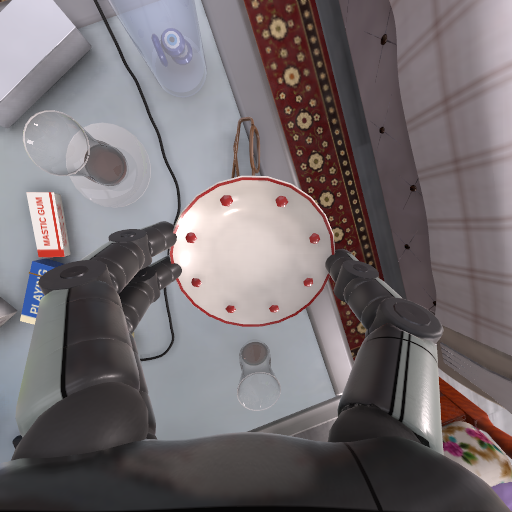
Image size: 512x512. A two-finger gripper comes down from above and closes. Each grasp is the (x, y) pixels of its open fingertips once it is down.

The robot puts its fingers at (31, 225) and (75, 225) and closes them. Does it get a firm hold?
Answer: Yes

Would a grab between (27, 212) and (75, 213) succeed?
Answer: Yes

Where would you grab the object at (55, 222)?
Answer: [[28, 224], [78, 227]]

